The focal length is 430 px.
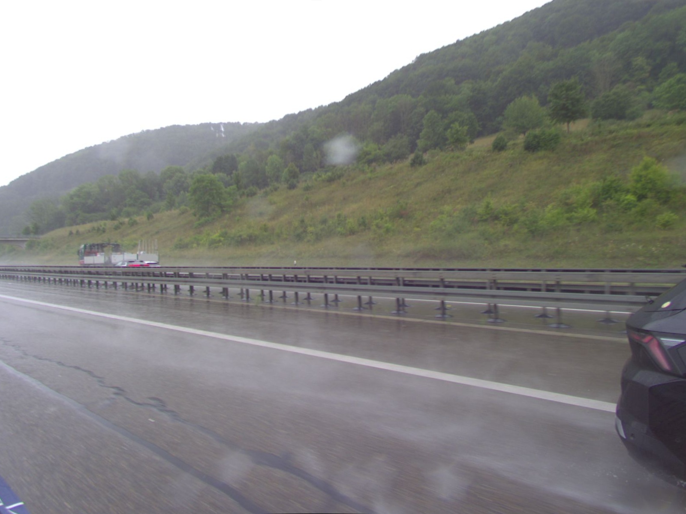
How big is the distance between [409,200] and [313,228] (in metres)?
12.3

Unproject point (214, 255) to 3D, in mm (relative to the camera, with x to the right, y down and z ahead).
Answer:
(-17556, -130, 57159)

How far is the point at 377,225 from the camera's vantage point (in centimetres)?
4759

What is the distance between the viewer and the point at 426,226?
43376 mm

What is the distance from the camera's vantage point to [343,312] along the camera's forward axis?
12185 millimetres

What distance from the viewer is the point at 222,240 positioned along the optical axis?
60.9 metres

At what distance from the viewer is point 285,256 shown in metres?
47.5

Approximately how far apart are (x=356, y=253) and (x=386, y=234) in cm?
472

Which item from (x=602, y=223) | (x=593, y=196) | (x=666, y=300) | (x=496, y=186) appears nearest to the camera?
(x=666, y=300)

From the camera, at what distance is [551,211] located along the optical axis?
34345 millimetres

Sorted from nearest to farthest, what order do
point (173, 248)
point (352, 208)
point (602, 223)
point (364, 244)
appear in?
point (602, 223), point (364, 244), point (352, 208), point (173, 248)

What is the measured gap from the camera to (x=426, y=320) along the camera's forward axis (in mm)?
10649

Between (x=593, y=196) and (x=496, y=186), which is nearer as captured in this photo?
(x=593, y=196)

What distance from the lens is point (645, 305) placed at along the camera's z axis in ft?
8.44

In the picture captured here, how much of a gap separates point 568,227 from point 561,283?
25.0 meters

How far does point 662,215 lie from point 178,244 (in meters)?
60.2

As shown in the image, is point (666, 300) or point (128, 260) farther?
point (128, 260)

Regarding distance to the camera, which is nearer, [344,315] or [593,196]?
[344,315]

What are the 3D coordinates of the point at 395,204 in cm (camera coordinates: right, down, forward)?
(634, -617, 5237)

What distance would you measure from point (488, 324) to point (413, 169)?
57.2 meters

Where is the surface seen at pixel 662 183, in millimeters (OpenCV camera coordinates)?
(23232, -5266, 32594)

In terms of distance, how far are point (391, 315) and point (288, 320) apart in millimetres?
4070

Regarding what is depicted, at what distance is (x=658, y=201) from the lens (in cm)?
3063
